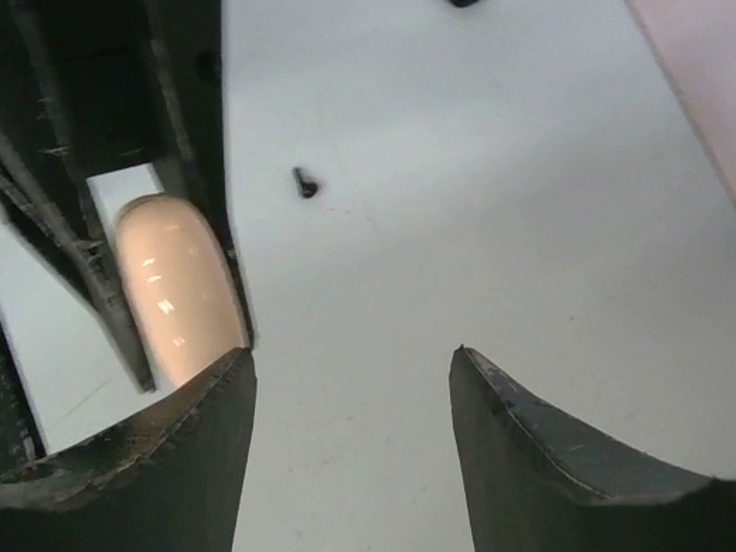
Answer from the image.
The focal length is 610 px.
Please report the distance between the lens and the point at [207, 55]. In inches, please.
6 in

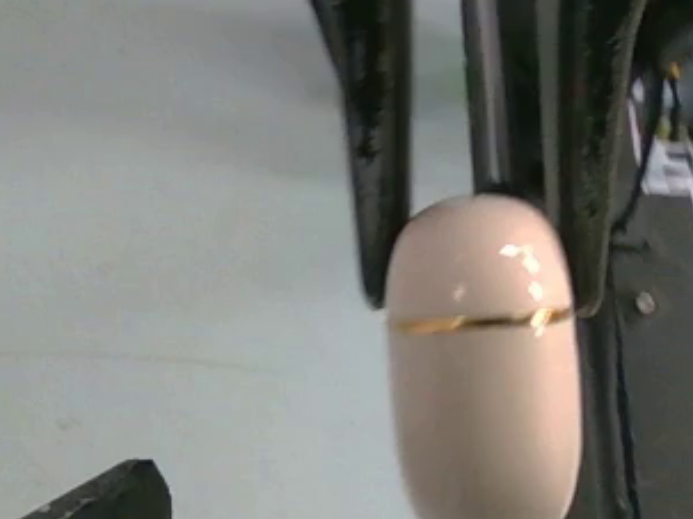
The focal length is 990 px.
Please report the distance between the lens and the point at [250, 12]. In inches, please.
20 in

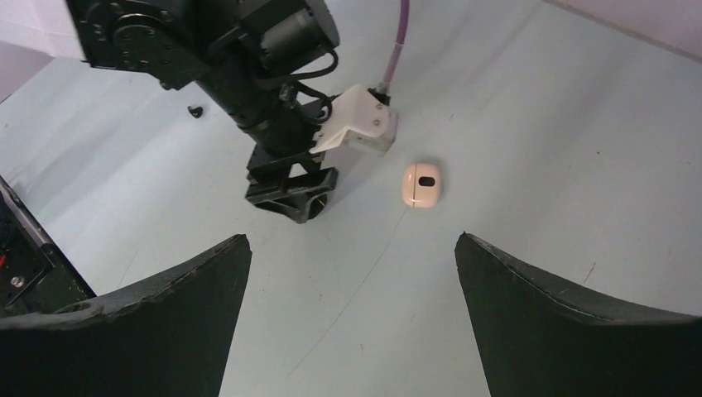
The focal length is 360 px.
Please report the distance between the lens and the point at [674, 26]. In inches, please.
18 in

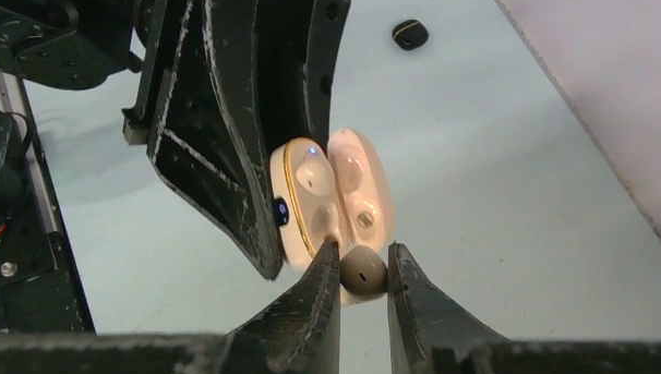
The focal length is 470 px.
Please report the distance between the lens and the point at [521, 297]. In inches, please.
22 in

